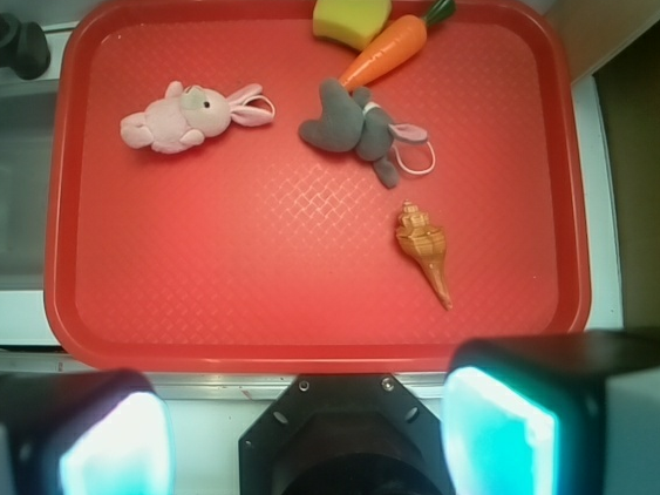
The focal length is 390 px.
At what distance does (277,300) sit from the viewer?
0.290m

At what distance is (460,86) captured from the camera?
1.060 feet

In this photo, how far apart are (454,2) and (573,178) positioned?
0.170 m

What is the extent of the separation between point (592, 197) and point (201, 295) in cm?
34.1

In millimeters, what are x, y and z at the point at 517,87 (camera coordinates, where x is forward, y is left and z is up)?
(328, -158, 135)

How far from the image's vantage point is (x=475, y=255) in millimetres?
307

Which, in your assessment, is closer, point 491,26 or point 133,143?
point 133,143

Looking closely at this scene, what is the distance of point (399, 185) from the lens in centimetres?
30.8

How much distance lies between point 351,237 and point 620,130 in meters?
0.255

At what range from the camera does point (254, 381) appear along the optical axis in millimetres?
280

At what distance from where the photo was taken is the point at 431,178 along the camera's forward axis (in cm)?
31.1

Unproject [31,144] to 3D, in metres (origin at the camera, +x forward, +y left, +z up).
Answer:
(0.294, 0.246, 0.086)

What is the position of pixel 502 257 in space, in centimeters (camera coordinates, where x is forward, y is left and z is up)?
(30.8, -13.6, -0.8)

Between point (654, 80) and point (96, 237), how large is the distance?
45.1 centimetres

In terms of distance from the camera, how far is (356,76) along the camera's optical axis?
11.76 inches

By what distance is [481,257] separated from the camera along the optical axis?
30.7cm

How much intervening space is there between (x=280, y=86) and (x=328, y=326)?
0.194 metres

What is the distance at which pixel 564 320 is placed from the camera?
0.300 m

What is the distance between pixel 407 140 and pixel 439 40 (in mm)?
125
